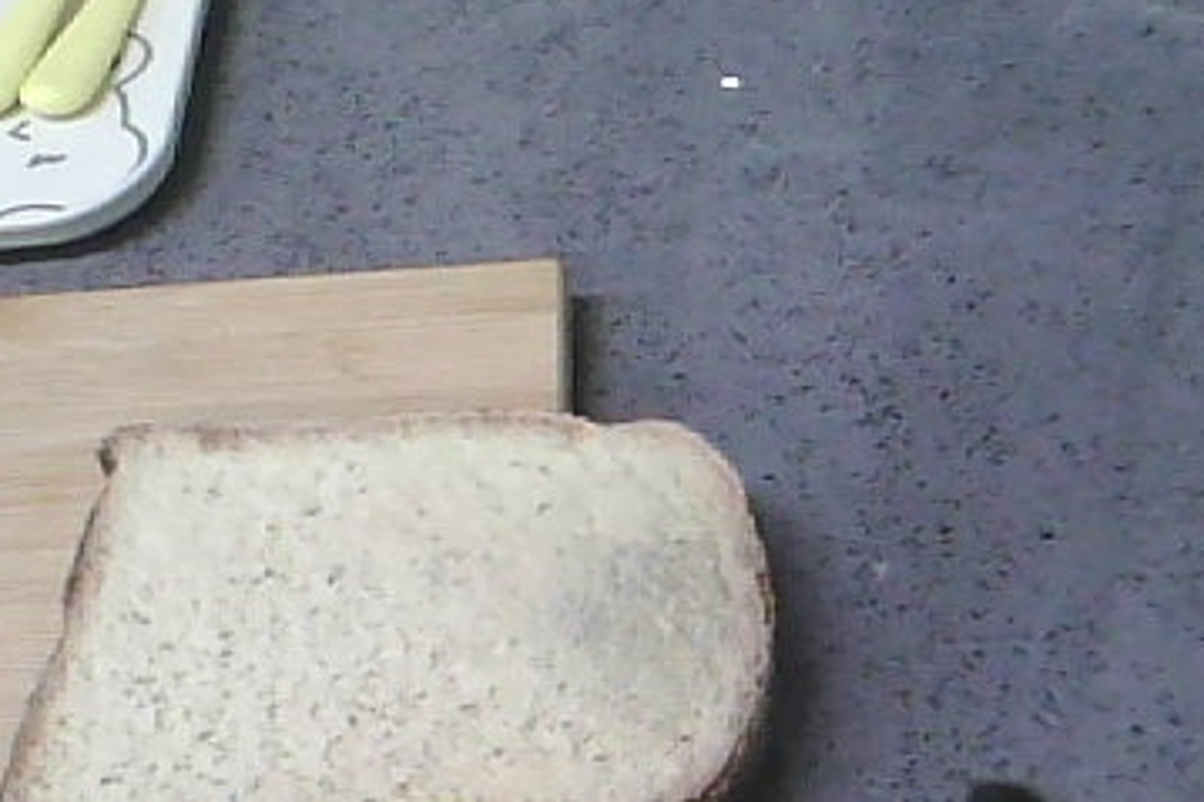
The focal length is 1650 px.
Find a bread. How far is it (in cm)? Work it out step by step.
Location: (414, 669)
Edge pixels: (48, 666), (769, 666)
Size in the image = 769 - 48 = 721 px
Actual size ~ 13.7 cm
Depth = focal length * actual size / size in the image = 1650 * 13.7 / 721 = 31.4 cm
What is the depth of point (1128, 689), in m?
0.324
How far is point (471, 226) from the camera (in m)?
0.449
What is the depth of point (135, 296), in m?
0.417
